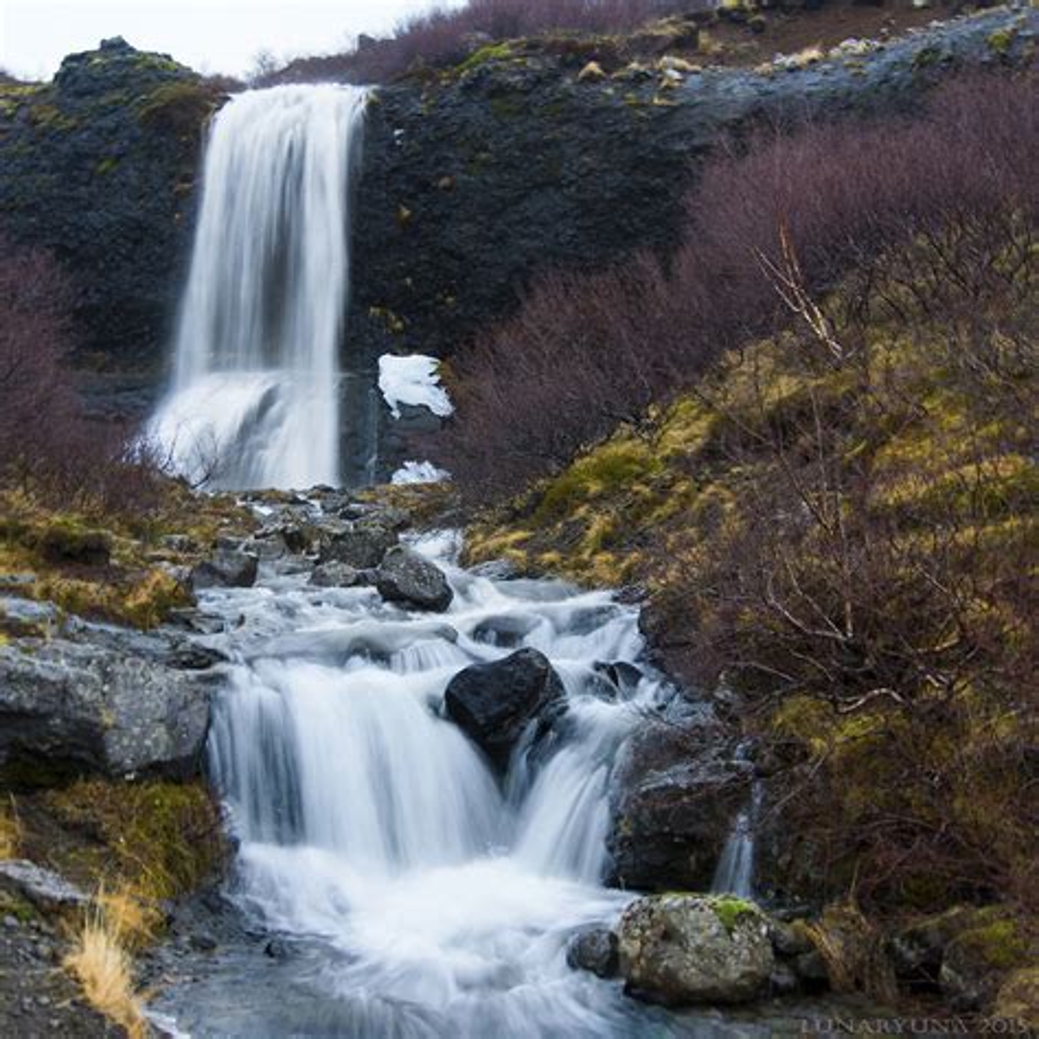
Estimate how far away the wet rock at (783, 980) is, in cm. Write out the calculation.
Edge pixels: (781, 961), (781, 995)
True size: about 17.4 cm
Size in pixels = 995 - 961 = 34 px
Focal length: about 1150 px
Depth = focal length * true size / size in pixels = 1150 * 17.4 / 34 = 588.5 cm
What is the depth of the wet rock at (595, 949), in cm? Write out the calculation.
Edge pixels: (602, 926), (602, 978)
True size: about 29.7 cm
Size in pixels = 978 - 926 = 52 px
Depth = focal length * true size / size in pixels = 1150 * 29.7 / 52 = 656.8 cm
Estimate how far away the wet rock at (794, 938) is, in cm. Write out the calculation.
Edge pixels: (771, 938), (812, 938)
True size: about 21.5 cm
Size in pixels = 812 - 771 = 41 px
Depth = focal length * true size / size in pixels = 1150 * 21.5 / 41 = 603.0 cm
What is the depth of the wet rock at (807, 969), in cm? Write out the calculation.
Edge pixels: (790, 964), (827, 964)
True size: about 19.1 cm
Size in pixels = 827 - 790 = 37 px
Depth = focal length * true size / size in pixels = 1150 * 19.1 / 37 = 593.6 cm
